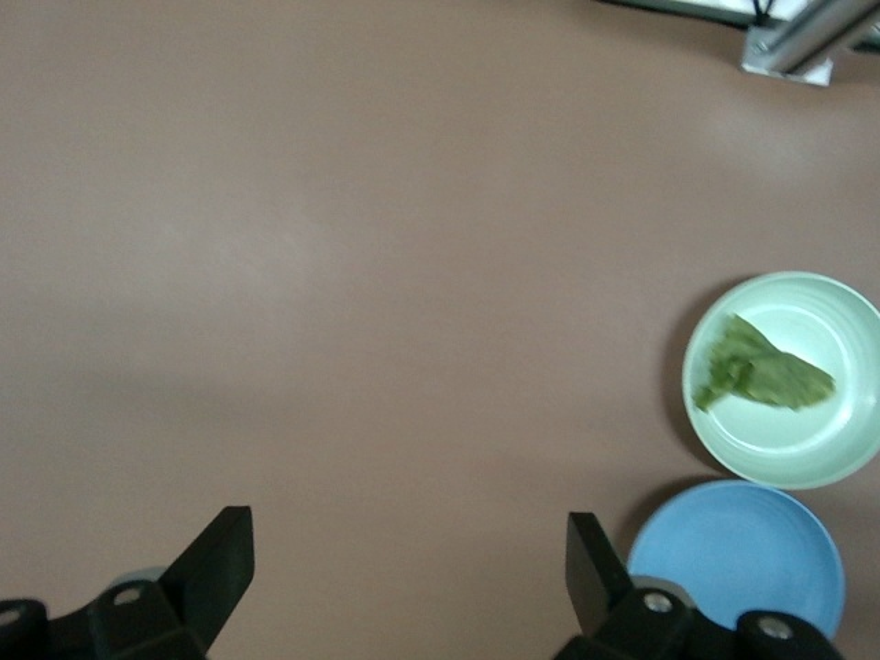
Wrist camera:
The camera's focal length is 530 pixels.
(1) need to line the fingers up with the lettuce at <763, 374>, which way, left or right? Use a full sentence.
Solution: Horizontally, the lettuce at <763, 374> is offset from the gripper to the right.
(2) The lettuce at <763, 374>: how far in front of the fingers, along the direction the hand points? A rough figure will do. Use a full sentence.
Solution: Ignoring sideways offset, the lettuce at <763, 374> is ahead of the fingertips along the tool axis by 31 cm.
